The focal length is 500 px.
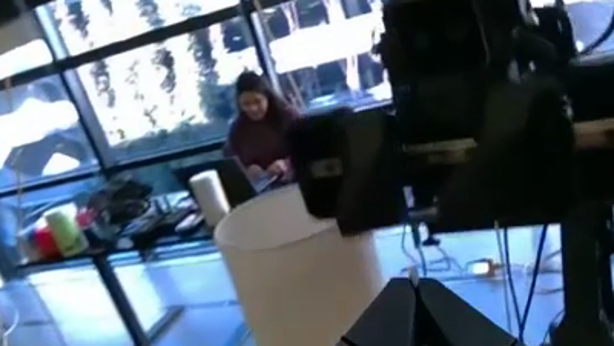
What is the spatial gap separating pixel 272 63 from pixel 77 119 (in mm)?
1643

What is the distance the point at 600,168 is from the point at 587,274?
406mm

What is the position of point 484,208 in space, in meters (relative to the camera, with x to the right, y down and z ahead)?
(0.065, 0.013, 0.175)

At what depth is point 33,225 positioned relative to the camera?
2433 mm

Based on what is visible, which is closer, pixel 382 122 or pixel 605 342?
pixel 382 122

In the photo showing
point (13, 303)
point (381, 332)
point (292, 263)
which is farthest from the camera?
point (13, 303)

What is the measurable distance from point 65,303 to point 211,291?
128.0 cm

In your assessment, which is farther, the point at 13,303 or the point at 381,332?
the point at 13,303

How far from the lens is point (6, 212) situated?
14.894ft

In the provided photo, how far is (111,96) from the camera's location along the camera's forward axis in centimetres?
393.8

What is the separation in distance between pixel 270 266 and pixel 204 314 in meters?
2.88

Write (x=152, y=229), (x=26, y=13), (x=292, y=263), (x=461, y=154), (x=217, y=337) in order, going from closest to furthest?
(x=461, y=154), (x=292, y=263), (x=152, y=229), (x=217, y=337), (x=26, y=13)

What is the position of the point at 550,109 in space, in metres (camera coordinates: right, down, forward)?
(0.097, -0.025, 0.191)

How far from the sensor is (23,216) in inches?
176.76

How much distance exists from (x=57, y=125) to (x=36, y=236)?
1963 millimetres

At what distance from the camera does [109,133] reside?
4.04 meters

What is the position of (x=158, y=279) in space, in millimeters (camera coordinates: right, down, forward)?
(-1125, 820, 3913)

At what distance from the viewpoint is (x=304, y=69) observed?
349.8 centimetres

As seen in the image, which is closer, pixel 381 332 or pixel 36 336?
pixel 381 332

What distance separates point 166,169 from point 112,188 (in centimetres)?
122.8

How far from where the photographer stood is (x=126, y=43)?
3764mm

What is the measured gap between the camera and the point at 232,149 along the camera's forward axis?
104.87 inches

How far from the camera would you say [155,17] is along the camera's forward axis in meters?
3.64
